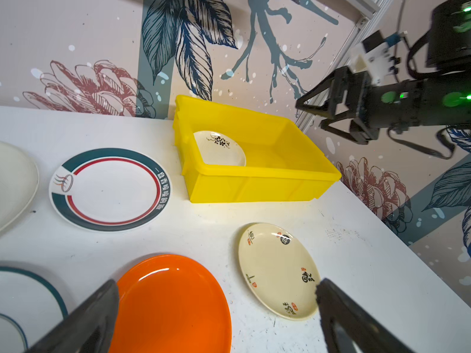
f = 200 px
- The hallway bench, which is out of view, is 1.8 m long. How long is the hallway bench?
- The hallway bench is 1.8 m long.
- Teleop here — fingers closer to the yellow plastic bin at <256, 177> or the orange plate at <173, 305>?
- The orange plate.
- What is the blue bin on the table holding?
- The bin is yellow; it holds a plate.
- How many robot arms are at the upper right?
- One.
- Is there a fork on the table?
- No, there isn't.
